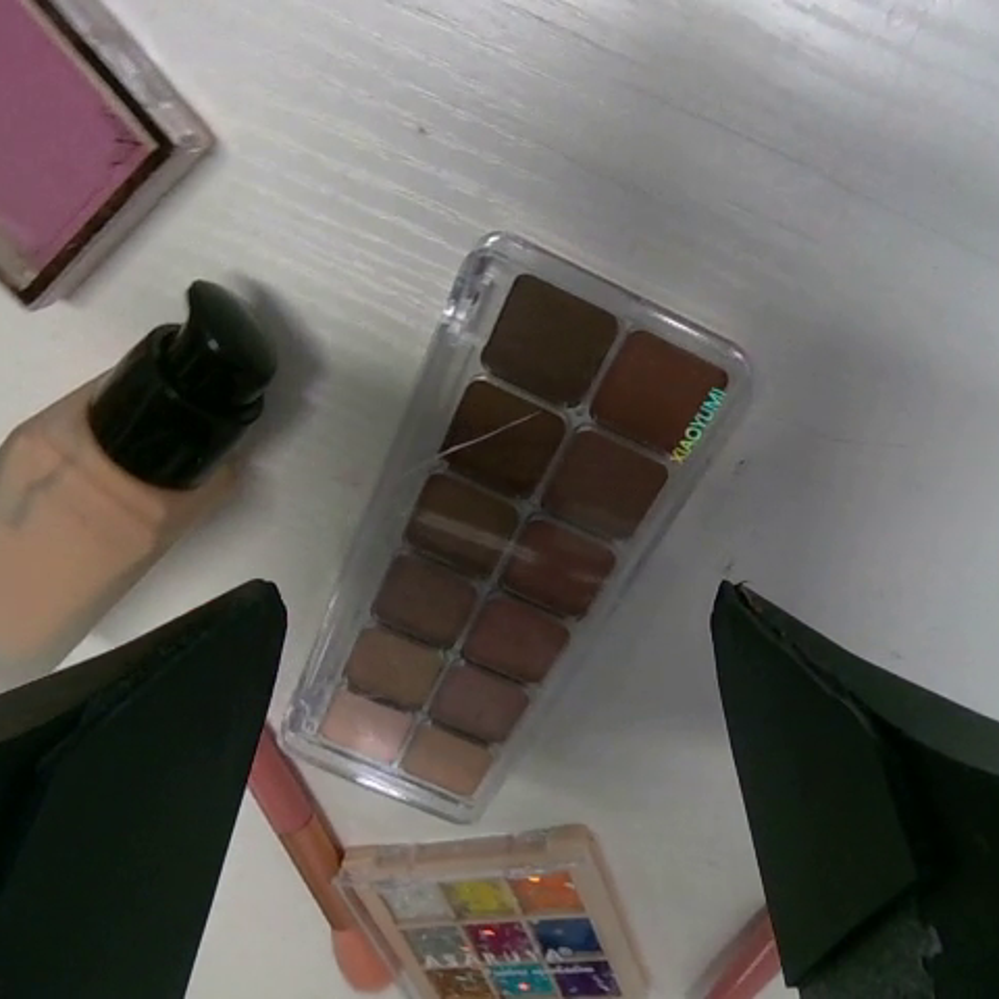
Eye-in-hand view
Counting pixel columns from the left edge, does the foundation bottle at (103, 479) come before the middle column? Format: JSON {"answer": "yes"}
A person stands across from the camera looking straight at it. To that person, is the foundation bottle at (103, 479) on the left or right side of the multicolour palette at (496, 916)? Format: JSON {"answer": "right"}
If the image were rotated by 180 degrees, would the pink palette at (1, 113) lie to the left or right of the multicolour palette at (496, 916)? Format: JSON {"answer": "right"}
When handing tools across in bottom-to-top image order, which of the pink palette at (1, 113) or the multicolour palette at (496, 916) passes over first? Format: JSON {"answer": "the multicolour palette"}
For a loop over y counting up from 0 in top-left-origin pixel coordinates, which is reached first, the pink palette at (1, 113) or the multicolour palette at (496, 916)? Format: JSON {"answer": "the pink palette"}
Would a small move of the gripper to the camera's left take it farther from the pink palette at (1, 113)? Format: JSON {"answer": "no"}
